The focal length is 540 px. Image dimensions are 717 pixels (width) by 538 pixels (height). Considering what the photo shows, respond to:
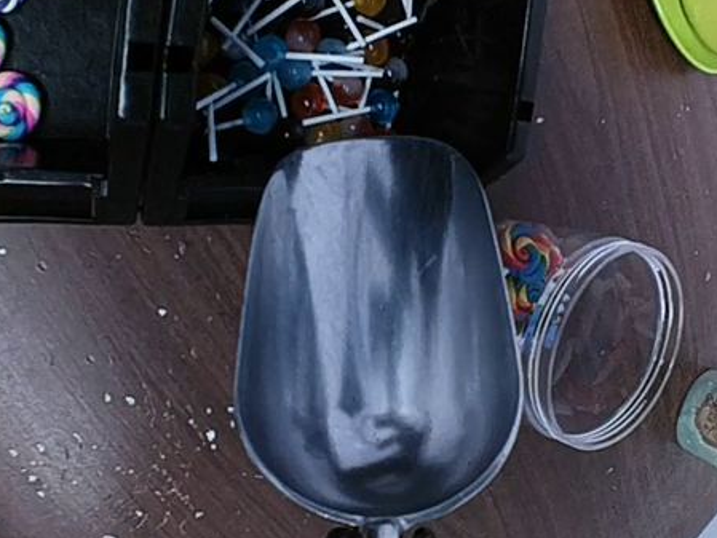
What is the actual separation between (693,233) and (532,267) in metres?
0.224

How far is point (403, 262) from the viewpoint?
0.408 feet

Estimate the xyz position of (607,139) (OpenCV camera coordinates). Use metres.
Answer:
(0.151, -0.078, 0.299)

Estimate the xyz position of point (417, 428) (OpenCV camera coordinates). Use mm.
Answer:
(12, 32, 104)

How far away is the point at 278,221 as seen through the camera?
128 mm

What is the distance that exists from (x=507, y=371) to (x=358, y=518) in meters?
0.043

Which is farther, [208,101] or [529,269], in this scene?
[529,269]

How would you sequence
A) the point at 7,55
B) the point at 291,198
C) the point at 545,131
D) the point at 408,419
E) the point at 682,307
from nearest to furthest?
the point at 408,419
the point at 291,198
the point at 7,55
the point at 545,131
the point at 682,307

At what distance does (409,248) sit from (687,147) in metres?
0.320

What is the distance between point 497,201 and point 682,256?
0.190 meters

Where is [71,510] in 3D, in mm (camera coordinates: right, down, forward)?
(-133, 111, 209)

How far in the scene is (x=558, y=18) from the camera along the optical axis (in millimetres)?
270

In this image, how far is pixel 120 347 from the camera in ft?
0.686

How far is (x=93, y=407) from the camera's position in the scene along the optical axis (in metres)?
0.208

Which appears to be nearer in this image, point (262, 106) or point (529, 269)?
point (262, 106)

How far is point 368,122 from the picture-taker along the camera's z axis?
8.59 inches

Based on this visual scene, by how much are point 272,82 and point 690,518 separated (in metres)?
0.569

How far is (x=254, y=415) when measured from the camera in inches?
4.00

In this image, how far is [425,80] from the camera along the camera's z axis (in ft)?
0.699

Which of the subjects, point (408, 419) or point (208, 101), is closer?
point (408, 419)

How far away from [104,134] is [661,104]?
0.336m

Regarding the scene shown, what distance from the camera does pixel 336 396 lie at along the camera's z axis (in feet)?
0.352

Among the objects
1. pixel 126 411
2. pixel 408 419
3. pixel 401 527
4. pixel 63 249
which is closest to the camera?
pixel 401 527
